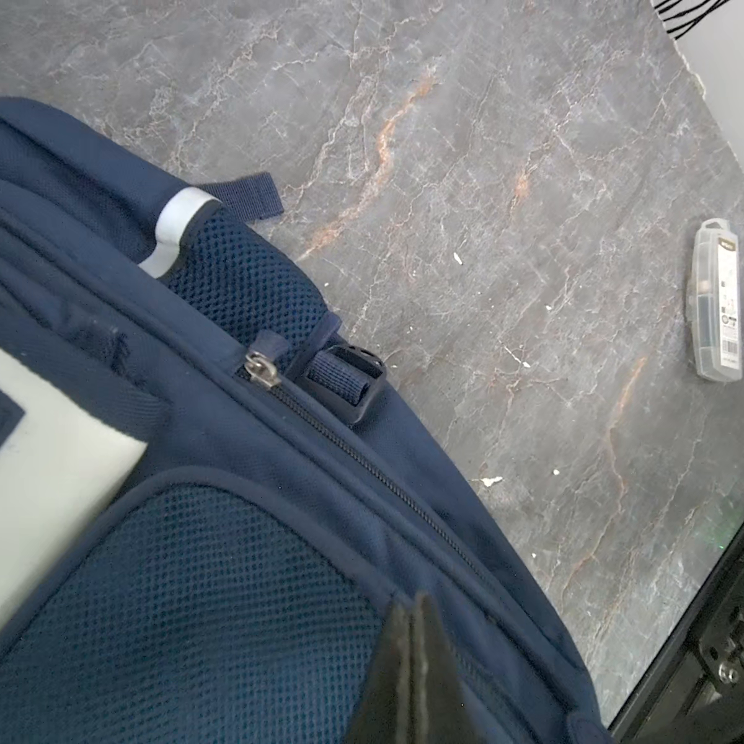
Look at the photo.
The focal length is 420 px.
Which way is the bag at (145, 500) from the fingertips, left or right, and how far? Give it in centimeters.
Roughly 8.0 centimeters left for the bag.

How far must the jaws travel forward to reach the level of the bag? Give it in centimeters.
3.8 centimeters or so.

To grab the silver zip slider, do I steer left or right?
Left for the silver zip slider.

How far off is the silver zip slider from whoever took this picture? Give it in centimeters.
Somewhere near 15.5 centimeters.

